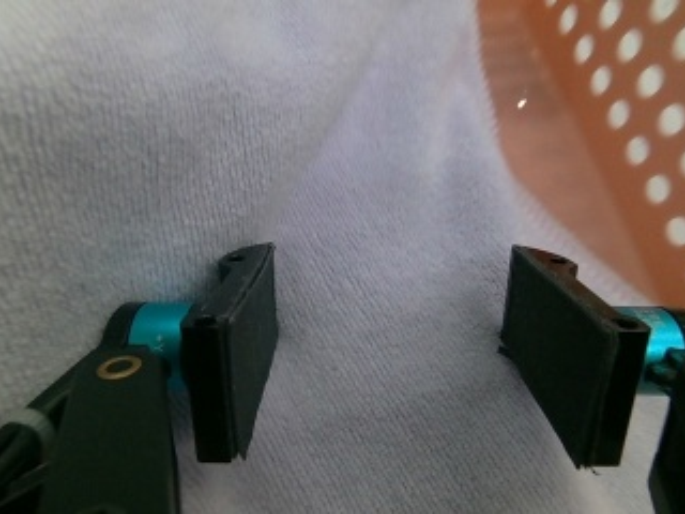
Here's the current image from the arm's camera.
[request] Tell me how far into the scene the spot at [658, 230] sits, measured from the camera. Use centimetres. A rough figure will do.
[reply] The spot at [658, 230] sits about 15 centimetres away.
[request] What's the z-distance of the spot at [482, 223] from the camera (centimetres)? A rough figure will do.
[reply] Looks like 15 centimetres.
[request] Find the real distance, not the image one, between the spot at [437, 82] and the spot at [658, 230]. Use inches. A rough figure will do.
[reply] I'd say 4 inches.
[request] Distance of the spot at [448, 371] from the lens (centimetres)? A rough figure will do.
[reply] 12 centimetres, roughly.
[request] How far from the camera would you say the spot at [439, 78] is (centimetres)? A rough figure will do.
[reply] Maybe 16 centimetres.
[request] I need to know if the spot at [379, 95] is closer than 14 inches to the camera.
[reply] yes
